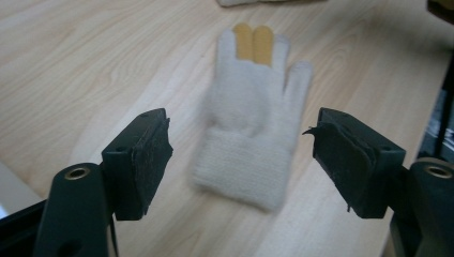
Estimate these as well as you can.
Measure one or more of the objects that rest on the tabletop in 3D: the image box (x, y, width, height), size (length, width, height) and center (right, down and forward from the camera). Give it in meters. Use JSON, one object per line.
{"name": "white knit glove", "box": [193, 24, 119, 187], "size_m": [0.188, 0.097, 0.028], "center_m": [0.033, -0.028, 0.215]}

